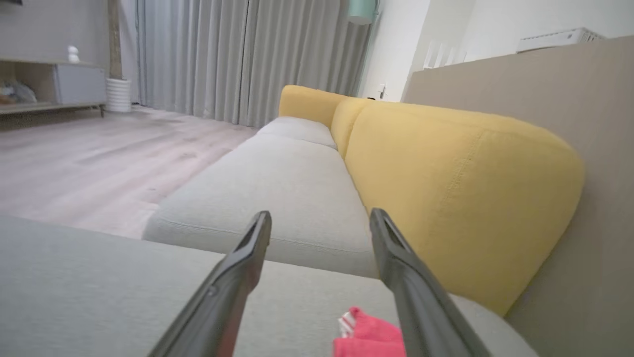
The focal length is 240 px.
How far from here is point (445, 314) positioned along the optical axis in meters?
0.061

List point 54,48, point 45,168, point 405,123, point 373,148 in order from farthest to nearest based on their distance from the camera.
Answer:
1. point 54,48
2. point 45,168
3. point 373,148
4. point 405,123

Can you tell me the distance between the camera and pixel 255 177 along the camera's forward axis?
2.458ft

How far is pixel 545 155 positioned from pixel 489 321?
31.0 centimetres

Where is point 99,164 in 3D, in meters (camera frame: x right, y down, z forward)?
(-1.320, -0.202, 1.441)

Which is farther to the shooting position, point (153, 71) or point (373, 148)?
point (153, 71)

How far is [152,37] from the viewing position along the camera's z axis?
9.988ft

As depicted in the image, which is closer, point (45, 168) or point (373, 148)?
point (373, 148)

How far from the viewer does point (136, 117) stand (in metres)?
2.697

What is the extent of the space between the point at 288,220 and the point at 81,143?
78.66 inches

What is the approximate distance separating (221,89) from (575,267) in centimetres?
374.7

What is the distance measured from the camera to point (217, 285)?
0.237 ft

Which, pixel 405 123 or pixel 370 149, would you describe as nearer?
pixel 405 123

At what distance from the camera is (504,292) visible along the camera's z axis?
529 mm

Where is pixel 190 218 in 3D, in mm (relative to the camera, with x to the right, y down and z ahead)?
(-276, 44, 532)

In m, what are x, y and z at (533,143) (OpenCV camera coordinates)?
(0.393, -0.100, 0.433)

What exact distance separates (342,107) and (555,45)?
1589 mm

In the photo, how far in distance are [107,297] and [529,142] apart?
26.86 inches

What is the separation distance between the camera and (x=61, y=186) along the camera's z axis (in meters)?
1.140

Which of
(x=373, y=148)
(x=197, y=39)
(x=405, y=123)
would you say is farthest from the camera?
(x=197, y=39)

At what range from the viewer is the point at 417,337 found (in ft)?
0.199

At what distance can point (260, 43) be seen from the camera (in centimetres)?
312.5

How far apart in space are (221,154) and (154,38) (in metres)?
2.329
